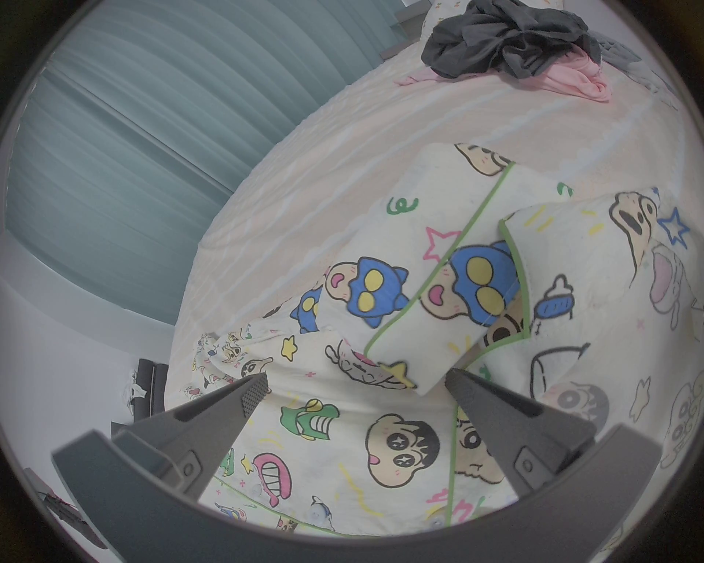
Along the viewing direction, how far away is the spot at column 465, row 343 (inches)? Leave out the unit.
3
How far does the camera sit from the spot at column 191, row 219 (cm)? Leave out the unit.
102
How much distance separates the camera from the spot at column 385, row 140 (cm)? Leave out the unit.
21
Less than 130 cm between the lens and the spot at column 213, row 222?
Yes.
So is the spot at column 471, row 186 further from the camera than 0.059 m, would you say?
Yes.
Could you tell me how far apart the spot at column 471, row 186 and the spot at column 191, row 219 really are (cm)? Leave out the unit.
153
